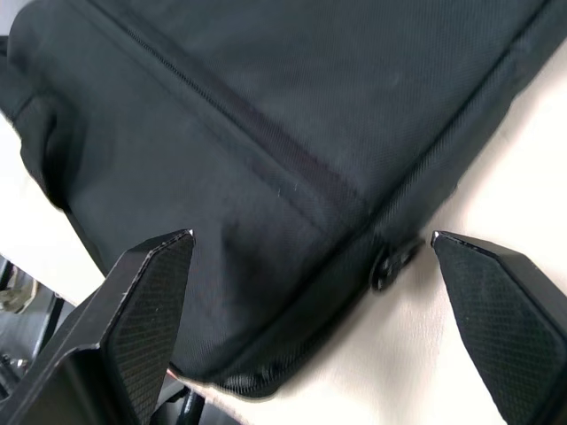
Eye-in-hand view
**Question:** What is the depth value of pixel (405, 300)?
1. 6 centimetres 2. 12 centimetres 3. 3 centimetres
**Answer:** 2

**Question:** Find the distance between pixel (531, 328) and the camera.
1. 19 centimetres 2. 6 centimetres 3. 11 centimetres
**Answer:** 2

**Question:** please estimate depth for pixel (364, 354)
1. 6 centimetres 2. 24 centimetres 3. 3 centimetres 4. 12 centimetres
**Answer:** 4

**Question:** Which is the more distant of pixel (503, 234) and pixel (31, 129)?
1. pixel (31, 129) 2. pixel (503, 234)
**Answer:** 1

